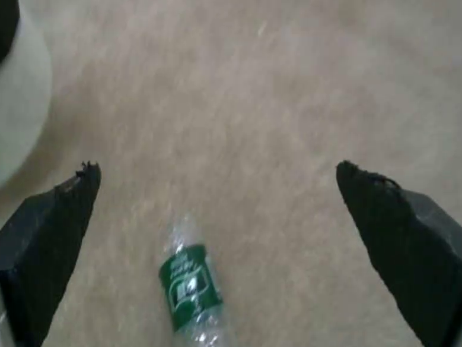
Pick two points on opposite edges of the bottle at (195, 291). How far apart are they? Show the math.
True span: about 5.5 cm
Edge pixels: (166, 299), (218, 286)
Apparent span = sqrt((218 - 166)^2 + (299 - 286)^2) = 54 px
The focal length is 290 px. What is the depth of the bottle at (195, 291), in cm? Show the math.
Distance = focal length * true span / apparent span = 290 * 5.5 / 54 = 29.5 cm
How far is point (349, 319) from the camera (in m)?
0.34
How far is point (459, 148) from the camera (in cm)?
45.9
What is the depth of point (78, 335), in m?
0.32
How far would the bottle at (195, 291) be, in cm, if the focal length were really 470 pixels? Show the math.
Distance = focal length * true span / apparent span = 470 * 5.5 / 54 = 47.9 cm
